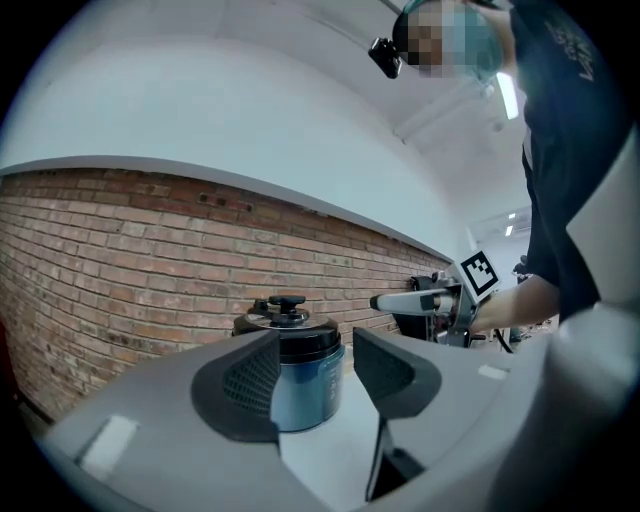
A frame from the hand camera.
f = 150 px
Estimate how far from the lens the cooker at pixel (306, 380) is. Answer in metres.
0.215 m.

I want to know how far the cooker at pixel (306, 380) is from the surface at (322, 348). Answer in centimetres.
6.4 cm.

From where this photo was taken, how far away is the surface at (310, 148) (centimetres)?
64.9 cm.

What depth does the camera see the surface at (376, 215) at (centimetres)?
81.9 cm.

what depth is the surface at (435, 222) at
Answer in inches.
56.4 in.

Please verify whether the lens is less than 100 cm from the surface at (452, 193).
No.

